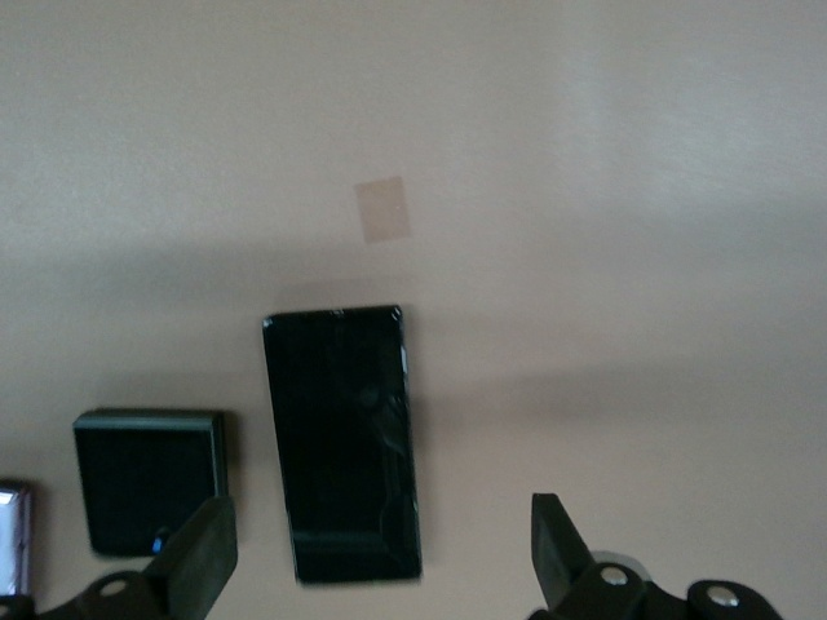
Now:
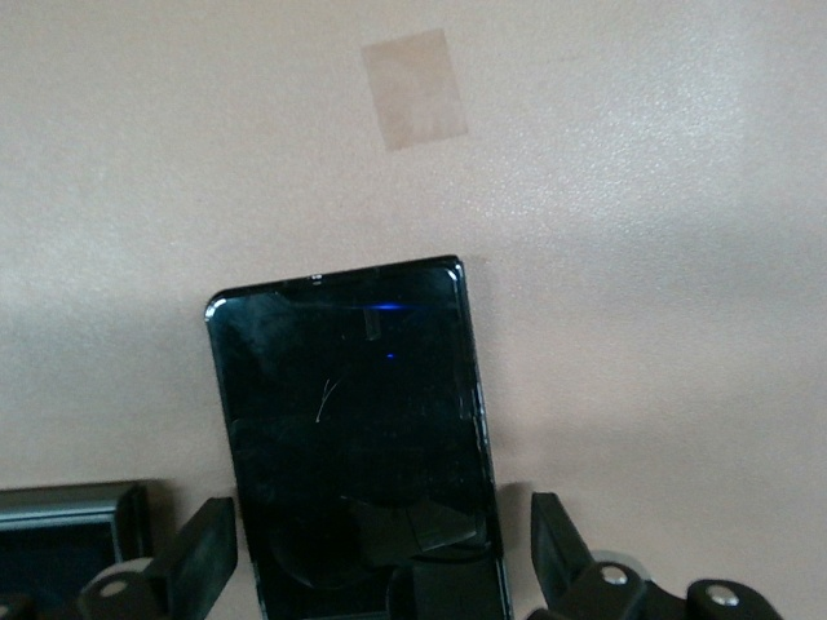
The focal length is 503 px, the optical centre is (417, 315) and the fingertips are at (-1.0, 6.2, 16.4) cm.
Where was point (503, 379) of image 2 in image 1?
[424, 373]
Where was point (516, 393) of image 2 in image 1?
[431, 381]
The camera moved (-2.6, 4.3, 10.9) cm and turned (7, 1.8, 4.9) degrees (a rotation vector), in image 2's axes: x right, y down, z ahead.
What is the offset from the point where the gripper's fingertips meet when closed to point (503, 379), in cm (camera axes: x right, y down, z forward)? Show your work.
In image 1: (424, 373)
Lens distortion: small
With the camera's turn undone = (424, 373) rotated by (-7, -1.8, -4.9) degrees = (416, 436)
Shift in x = 416 - 503 = -87 px
Pixels from centre = 416 - 417 = -1 px
Depth = (focal length * move right - pixels from centre * move ahead) / shift = (503 * (-2.6) - (-1) * 10.9) / (-87) = (-1307.8 - (-10.9)) / (-87) = -1296.9 / (-87) = 14.9 cm
Right of the camera = (x - centre x) * depth / focal length = (503 - 417) * 14.9 / 503 = 2.5 cm
Down from the camera = (y - centre y) * depth / focal length = (379 - 315) * 14.9 / 503 = 1.9 cm
Offset = (right, down, depth) - fingertips = (2.5, 1.9, 14.9) - (-1.0, 6.2, 16.4) = (3.5, -4.3, -1.5) cm
Is that point where the fingertips would close? no
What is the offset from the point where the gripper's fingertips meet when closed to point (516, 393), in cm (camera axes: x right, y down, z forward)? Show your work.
In image 1: (431, 381)
Lens distortion: small
With the camera's turn undone = (431, 381) rotated by (-7, -1.8, -4.9) degrees = (424, 444)
Shift in x = 424 - 516 = -92 px
Pixels from centre = 424 - 417 = 7 px
Depth = (focal length * move right - pixels from centre * move ahead) / shift = (503 * (-2.6) - 7 * 10.9) / (-92) = (-1307.8 - 76.3) / (-92) = -1384.1 / (-92) = 15.0 cm
Right of the camera = (x - centre x) * depth / focal length = (516 - 417) * 15.0 / 503 = 3.0 cm
Down from the camera = (y - centre y) * depth / focal length = (393 - 315) * 15.0 / 503 = 2.3 cm
Offset = (right, down, depth) - fingertips = (3.0, 2.3, 15.0) - (-1.0, 6.2, 16.4) = (4.0, -3.9, -1.4) cm
Is that point where the fingertips would close? no
